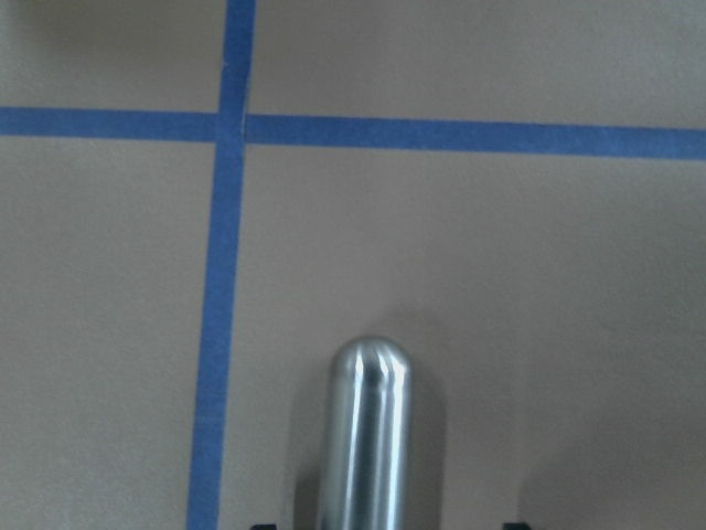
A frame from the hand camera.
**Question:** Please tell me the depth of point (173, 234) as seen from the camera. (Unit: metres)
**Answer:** 0.165 metres, roughly.

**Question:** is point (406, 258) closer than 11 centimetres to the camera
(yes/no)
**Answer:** no

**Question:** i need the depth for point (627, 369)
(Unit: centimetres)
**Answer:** It's roughly 15.5 centimetres from the lens.

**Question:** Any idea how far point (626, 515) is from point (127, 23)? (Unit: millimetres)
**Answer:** Close to 221 millimetres.

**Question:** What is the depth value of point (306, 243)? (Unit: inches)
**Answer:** It's about 6.4 inches away.

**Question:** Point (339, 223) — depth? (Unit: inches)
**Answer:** It's about 6.4 inches away.

